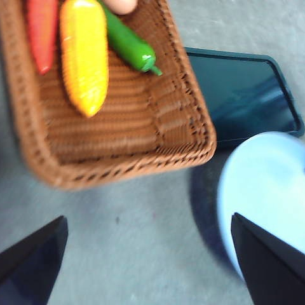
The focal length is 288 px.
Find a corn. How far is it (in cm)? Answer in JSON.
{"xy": [85, 53], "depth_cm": 28.9}
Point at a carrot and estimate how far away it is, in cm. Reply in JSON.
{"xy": [42, 32], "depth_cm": 29.6}
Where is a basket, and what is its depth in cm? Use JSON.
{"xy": [40, 156], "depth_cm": 22.3}
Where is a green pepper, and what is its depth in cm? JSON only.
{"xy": [128, 43], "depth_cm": 34.3}
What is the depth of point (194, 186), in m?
0.364
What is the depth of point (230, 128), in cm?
42.9
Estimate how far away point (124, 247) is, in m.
0.295
